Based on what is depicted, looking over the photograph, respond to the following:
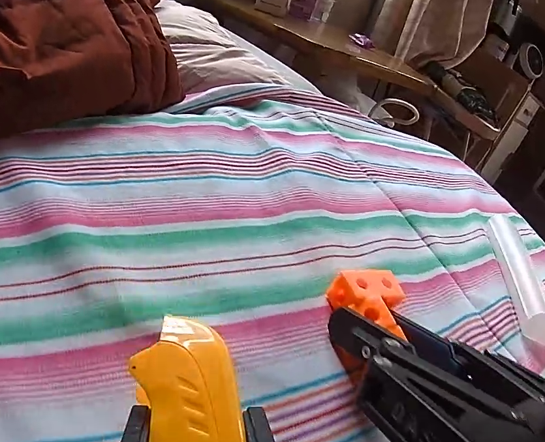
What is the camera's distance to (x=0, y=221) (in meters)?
0.175

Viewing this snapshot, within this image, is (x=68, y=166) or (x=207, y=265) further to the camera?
(x=68, y=166)

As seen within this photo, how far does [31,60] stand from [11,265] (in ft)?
0.559

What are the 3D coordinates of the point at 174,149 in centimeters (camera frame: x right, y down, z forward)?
(-6.8, -5.3, 28.0)

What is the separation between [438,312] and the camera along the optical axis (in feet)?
0.841

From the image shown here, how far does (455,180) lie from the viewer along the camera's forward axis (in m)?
0.497

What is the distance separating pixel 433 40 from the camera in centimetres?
143.4

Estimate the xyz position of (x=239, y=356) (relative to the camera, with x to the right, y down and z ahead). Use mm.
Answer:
(-14, 60, 170)

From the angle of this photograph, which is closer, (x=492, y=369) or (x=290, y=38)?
(x=492, y=369)

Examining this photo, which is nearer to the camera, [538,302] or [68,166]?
[68,166]

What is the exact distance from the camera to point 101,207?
21.0 centimetres

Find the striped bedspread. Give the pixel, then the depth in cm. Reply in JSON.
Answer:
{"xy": [3, 281], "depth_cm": 14.8}

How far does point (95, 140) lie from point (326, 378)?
0.216m

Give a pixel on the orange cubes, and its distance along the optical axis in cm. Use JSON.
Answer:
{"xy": [369, 294], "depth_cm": 20.8}

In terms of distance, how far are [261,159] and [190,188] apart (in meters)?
0.079

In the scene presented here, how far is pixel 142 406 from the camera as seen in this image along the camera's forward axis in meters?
0.097

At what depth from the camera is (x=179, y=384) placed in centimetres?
10.0

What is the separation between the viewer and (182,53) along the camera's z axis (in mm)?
430

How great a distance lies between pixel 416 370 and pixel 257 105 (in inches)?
13.24
